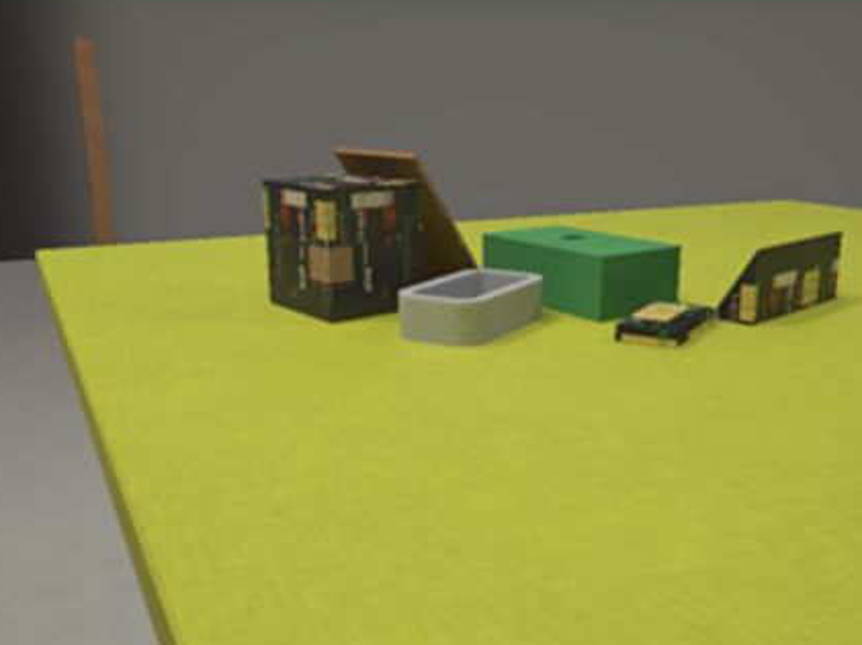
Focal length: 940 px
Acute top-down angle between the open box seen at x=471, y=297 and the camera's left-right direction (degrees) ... 57 degrees
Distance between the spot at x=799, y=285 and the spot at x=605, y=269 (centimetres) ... 14.2 cm
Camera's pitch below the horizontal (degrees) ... 13 degrees
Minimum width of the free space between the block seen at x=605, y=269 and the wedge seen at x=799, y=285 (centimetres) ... 3.1 cm
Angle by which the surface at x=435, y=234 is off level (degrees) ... 57 degrees
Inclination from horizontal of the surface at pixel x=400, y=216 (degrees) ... 90 degrees
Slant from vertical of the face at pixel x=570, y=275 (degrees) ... 0 degrees
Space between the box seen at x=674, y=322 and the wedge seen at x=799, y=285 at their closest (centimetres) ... 1.0 cm
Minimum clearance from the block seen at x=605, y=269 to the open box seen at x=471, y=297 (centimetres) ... 1.6 cm
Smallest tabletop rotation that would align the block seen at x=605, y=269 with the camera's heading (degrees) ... 33 degrees
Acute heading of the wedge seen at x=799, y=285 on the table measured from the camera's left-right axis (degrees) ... 42 degrees
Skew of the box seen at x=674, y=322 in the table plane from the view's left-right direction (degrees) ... 57 degrees
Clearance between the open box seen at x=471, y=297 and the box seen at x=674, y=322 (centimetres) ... 6.5 cm
